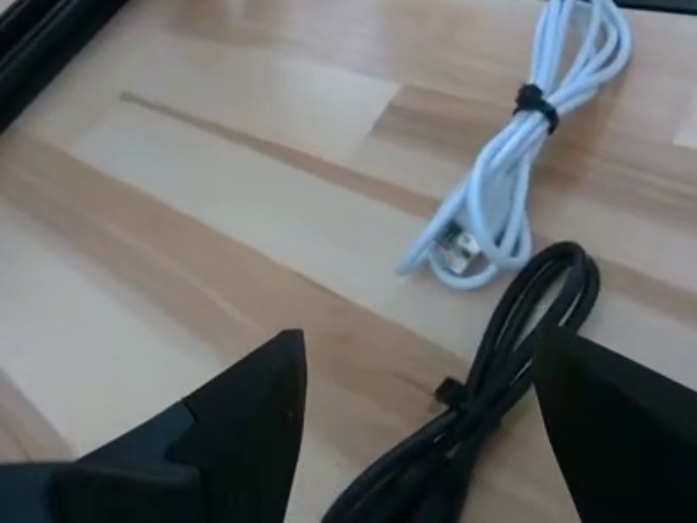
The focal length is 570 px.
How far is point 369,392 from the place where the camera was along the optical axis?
0.160 metres

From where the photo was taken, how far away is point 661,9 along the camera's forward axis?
0.611 ft

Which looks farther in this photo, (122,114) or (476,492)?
(122,114)

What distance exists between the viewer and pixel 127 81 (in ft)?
0.991

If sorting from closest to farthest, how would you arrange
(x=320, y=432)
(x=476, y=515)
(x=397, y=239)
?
(x=476, y=515), (x=320, y=432), (x=397, y=239)

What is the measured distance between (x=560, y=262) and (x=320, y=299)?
74 millimetres

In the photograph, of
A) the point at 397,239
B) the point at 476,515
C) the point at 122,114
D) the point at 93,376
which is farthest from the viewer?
the point at 122,114

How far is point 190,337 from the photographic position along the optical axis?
19.6cm

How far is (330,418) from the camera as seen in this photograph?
6.32 inches

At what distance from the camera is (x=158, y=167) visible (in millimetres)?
252

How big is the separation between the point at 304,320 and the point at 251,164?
3.11 inches

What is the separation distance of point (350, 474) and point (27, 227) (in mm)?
204

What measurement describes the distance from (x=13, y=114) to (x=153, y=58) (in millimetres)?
95

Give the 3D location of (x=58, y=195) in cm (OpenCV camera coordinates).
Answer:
(-13.7, -3.1, 27.2)

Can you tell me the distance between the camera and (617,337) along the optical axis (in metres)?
0.141

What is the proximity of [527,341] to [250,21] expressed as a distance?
0.220 m

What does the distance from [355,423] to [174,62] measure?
219 millimetres

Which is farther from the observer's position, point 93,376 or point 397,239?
point 93,376

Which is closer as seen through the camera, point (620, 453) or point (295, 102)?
point (620, 453)

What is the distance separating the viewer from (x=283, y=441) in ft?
0.285

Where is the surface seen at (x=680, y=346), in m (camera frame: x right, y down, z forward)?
(0.080, 0.020, 0.134)

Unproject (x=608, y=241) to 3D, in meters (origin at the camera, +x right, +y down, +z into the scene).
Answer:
(0.071, -0.006, 0.154)

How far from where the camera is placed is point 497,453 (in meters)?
0.139
